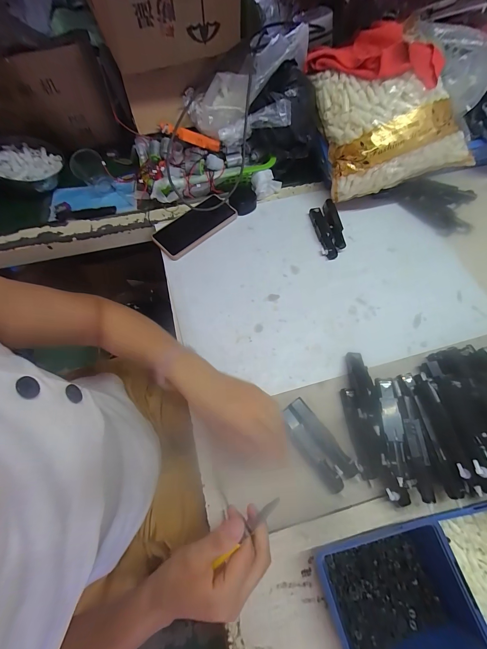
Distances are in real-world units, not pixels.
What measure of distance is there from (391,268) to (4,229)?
742mm

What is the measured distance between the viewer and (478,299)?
0.488 metres

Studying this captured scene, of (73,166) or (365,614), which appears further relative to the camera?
(73,166)

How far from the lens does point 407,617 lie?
30.2 cm

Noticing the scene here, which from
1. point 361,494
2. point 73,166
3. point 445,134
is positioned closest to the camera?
point 361,494

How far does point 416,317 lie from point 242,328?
0.305m

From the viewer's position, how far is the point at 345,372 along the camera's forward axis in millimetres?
431

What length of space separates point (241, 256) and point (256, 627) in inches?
20.12

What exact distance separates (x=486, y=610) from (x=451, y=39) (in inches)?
31.88

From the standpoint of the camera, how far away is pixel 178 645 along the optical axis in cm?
81.0

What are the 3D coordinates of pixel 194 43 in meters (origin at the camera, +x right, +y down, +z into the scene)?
(-0.077, -0.445, 0.434)

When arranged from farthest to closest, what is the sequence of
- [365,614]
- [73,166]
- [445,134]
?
[73,166], [445,134], [365,614]

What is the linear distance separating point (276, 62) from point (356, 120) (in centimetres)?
16.4

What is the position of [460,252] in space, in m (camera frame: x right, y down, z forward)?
(0.416, -0.139, 0.525)

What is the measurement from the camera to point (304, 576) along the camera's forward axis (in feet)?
1.077

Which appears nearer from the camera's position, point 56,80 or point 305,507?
point 305,507

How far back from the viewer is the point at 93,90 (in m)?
0.487

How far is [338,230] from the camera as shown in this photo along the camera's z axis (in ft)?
1.720

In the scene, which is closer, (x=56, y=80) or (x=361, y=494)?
(x=361, y=494)

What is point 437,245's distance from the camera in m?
0.539

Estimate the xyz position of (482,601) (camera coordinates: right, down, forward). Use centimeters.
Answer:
(26.1, 30.3, 29.9)

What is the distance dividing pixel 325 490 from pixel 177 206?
21.85 inches

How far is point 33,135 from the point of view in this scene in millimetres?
541
